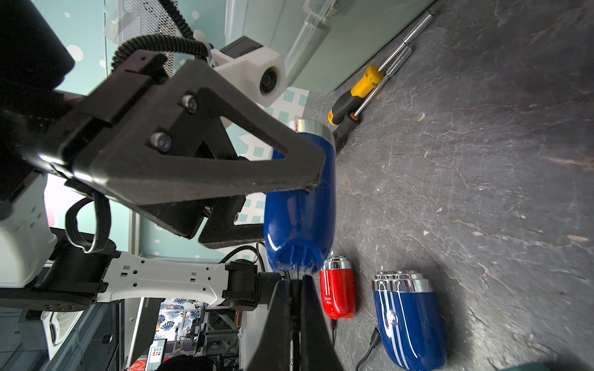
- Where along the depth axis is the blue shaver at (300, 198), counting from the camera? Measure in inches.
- Estimated at 3.5 inches.
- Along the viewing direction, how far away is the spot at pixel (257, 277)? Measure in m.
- 0.456 meters from the camera.
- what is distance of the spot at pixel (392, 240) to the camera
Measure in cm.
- Depth: 23.5 centimeters.
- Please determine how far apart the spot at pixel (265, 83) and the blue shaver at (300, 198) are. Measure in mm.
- About 117 millimeters, straight-line.
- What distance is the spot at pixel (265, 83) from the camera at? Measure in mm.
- Estimated at 170 millimeters.
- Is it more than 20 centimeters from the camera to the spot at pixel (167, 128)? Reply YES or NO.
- NO
